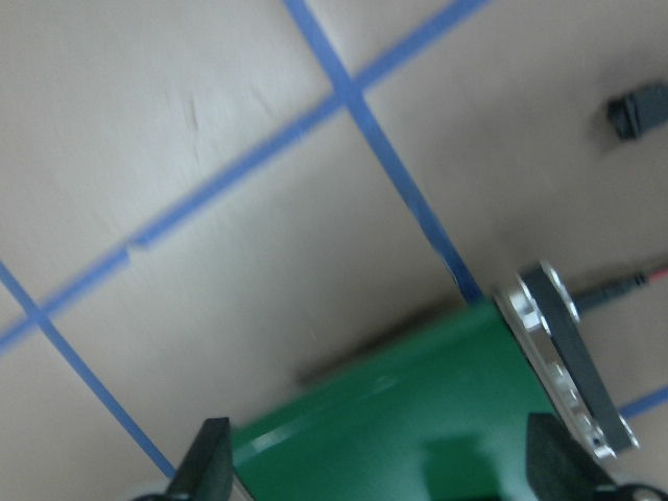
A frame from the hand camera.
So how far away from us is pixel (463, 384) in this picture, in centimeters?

23.8 centimeters

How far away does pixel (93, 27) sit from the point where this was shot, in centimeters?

25.5 centimeters

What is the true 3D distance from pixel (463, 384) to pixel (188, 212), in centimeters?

17.8 centimeters

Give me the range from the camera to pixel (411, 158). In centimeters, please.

26.0 centimeters

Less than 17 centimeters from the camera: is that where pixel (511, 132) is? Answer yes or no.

no

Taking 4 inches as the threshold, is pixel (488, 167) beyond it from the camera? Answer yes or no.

yes

